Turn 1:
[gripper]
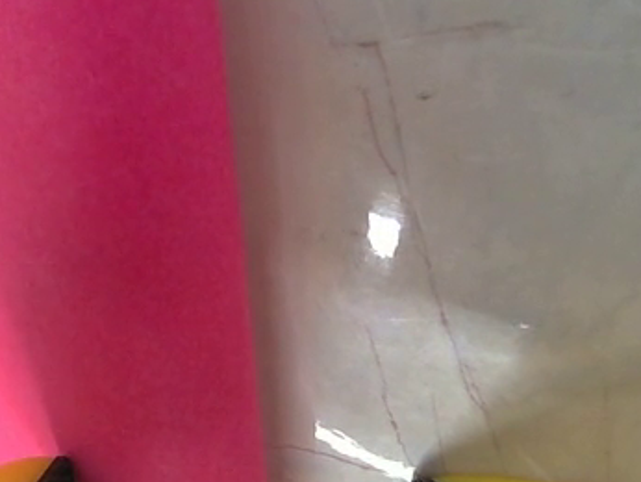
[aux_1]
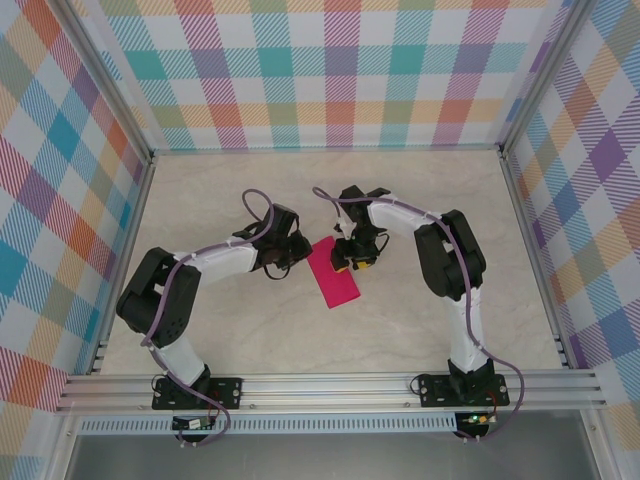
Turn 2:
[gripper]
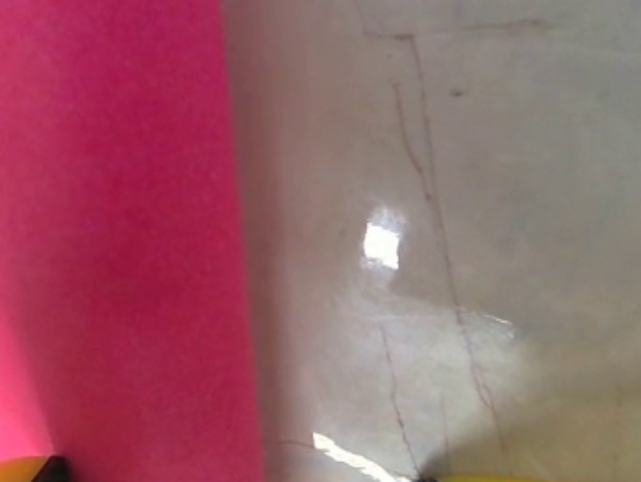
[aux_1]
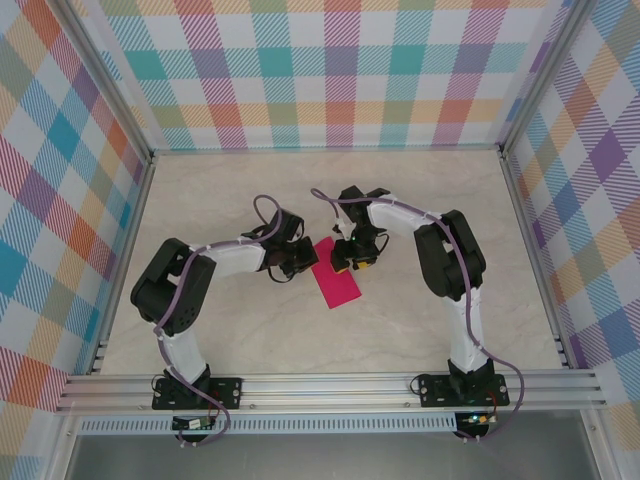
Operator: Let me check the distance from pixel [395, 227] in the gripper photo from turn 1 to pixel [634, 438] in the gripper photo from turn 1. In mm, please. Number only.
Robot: 34
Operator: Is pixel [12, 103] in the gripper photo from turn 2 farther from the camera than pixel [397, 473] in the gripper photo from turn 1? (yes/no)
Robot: No
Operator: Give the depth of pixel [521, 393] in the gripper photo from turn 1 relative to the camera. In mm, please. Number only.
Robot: 79
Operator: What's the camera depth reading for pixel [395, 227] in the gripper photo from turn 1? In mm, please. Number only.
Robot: 72
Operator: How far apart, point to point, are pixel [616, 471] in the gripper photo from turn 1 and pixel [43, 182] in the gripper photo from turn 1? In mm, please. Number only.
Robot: 69
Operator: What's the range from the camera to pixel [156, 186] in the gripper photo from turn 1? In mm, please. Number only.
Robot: 73
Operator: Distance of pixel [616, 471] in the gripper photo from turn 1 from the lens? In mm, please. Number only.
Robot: 82
